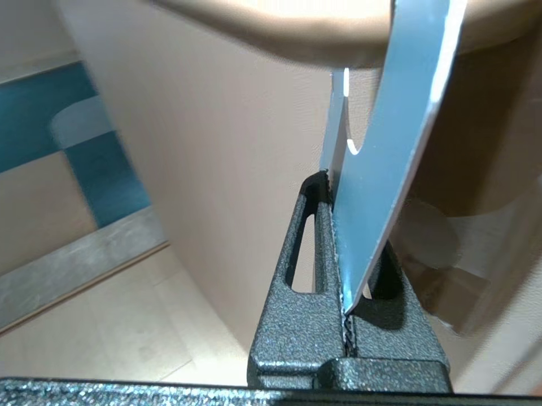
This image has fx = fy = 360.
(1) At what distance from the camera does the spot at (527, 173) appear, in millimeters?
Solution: 105 mm
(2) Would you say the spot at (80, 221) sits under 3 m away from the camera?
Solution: yes
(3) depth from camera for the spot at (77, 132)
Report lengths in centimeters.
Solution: 212.9 cm
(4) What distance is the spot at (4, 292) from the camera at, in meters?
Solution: 1.326 m
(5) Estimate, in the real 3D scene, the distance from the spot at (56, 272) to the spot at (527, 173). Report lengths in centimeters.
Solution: 153.6 cm
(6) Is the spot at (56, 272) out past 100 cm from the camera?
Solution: yes
